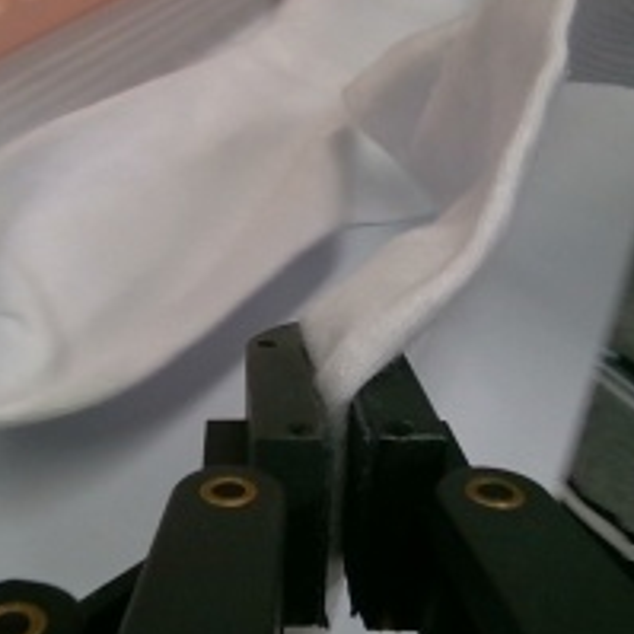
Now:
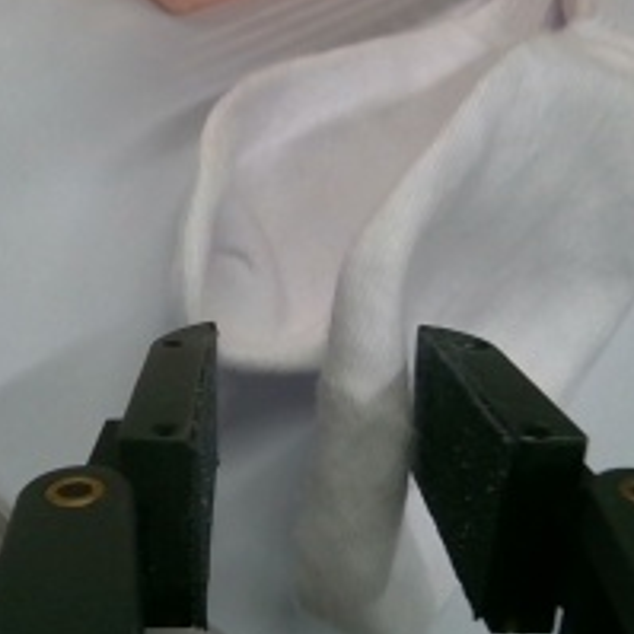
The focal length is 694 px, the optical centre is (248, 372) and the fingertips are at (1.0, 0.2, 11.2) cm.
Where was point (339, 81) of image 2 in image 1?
[114, 128]
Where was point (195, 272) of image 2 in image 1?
out of view
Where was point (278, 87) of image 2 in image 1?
[45, 146]
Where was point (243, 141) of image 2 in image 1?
[15, 205]
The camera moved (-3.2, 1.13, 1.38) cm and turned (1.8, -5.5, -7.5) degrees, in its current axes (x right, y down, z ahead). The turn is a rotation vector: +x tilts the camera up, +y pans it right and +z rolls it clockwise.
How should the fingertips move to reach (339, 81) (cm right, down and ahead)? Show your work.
Match in image 1: (114, 128)
Lens distortion: small
With the camera's turn undone = (114, 128) rotated by (-1.8, 5.5, 7.5) degrees = (214, 144)
Parallax in x = 214 - 339 = -125 px
Pixels from centre = 214 - 248 = -34 px
Depth = (focal length × move right - pixels from centre × move ahead) / parallax = (694 × (-3.2) - (-34) × 1.38) / (-125) = (-2220.8 - (-46.92)) / (-125) = -2173.88 / (-125) = 17.4 cm
Right of the camera = (x - centre x) × depth / focal length = (339 - 248) × 17.4 / 694 = 2.3 cm
Down from the camera = (y - centre y) × depth / focal length = (81 - 372) × 17.4 / 694 = -7.3 cm
From the fingertips = (right, down, depth) - fingertips = (2.3, -7.3, 17.4) - (1.0, 0.2, 11.2) = (1.3, -7.5, 6.2) cm
Between the fingers? no
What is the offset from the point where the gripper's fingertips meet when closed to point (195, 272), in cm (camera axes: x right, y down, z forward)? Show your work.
Match in image 1: out of view, so can't triangulate
Depth by eye ≈ 12.5 cm
Right of the camera = (x - centre x) × depth / focal length = (195 - 248) × 12.5 / 694 = -1.0 cm
Down from the camera = (y - centre y) × depth / focal length = (272 - 372) × 12.5 / 694 = -1.8 cm
From the fingertips = (right, down, depth) - fingertips = (-1.0, -1.8, 12.5) - (1.0, 0.2, 11.2) = (-2.0, -2.0, 1.3) cm
Between the fingers? no
